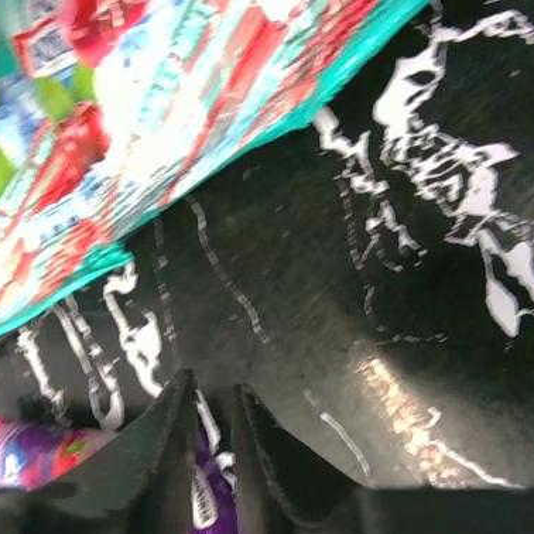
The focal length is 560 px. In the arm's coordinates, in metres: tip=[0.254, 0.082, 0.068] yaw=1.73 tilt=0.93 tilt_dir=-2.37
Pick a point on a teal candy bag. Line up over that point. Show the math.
Teal candy bag: pixel (3, 72)
Spot straight below the gripper: (309, 357)
Error right in the image ≈ -0.104 m
Error up in the image ≈ 0.104 m
Image right, in the arm's axes = (cos(yaw), sin(yaw)) = (cos(1.73), sin(1.73)) = (-0.159, 0.987)
Image up, in the arm's axes = (-sin(yaw), cos(yaw)) = (-0.987, -0.159)
Move = error right · image right + error up · image up = -0.104 · (-0.159, 0.987) + 0.104 · (-0.987, -0.159) = (-0.086, -0.119) m
Target = tip + move = (0.254, 0.082) + (-0.086, -0.119) = (0.168, -0.037) m
Length of the move = √((-0.086)² + (-0.119)²) = 0.147 m
Lined up already (within 0.02 m)? 0.147 ≥ 0.02, so no
